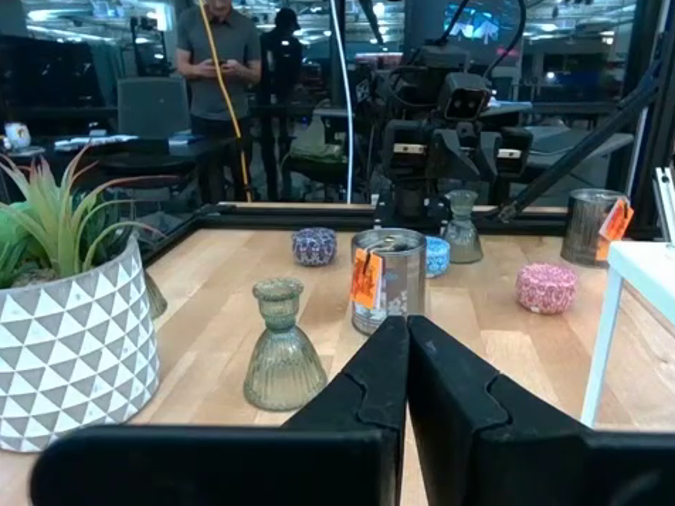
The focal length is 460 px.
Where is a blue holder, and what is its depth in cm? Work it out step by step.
Pixel: (437, 254)
Endpoints: (437, 237), (437, 275)
Span in pixels = 275 - 237 = 38 px
True span ~ 5.1 cm
Depth = focal length * true span / span in pixels = 460 * 5.1 / 38 = 61.7 cm
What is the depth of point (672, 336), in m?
0.46
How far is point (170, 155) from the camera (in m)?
2.14
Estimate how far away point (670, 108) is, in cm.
66.3
